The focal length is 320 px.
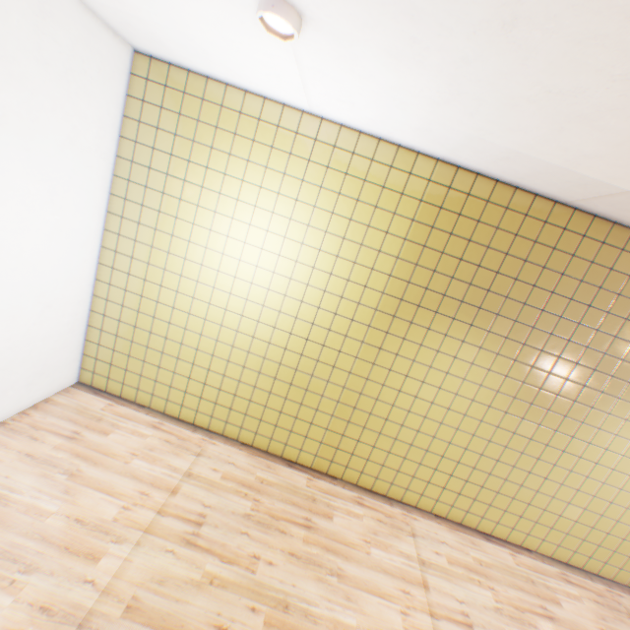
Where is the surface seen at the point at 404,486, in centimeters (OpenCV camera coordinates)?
(129, 249, 456)

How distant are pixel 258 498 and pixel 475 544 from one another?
121 inches

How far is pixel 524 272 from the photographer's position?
3740mm

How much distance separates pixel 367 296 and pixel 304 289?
81 centimetres

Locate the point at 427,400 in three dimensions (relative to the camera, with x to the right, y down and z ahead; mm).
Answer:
(1511, 1141, 4223)

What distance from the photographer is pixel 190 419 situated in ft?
15.3

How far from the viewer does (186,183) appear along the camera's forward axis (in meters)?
3.88

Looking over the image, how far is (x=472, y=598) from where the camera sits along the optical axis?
3.58 m

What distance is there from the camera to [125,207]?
13.2 ft

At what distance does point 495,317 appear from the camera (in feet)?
12.8

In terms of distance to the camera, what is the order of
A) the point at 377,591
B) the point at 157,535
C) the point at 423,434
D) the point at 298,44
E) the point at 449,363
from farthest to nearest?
1. the point at 423,434
2. the point at 449,363
3. the point at 377,591
4. the point at 157,535
5. the point at 298,44

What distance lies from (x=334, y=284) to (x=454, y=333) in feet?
5.37

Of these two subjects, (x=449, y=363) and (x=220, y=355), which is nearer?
(x=449, y=363)

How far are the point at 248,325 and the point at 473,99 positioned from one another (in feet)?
10.8

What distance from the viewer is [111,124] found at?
365cm

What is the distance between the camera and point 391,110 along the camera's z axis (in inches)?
110

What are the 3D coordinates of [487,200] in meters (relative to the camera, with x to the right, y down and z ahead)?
(1.98, -1.31, 3.60)

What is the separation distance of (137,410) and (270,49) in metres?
4.59

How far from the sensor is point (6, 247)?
3.00 metres

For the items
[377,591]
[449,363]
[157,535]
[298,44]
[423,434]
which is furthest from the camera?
[423,434]

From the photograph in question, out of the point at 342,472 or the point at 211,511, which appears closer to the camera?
the point at 211,511

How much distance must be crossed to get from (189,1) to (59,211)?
2458mm

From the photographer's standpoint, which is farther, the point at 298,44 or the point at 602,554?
the point at 602,554
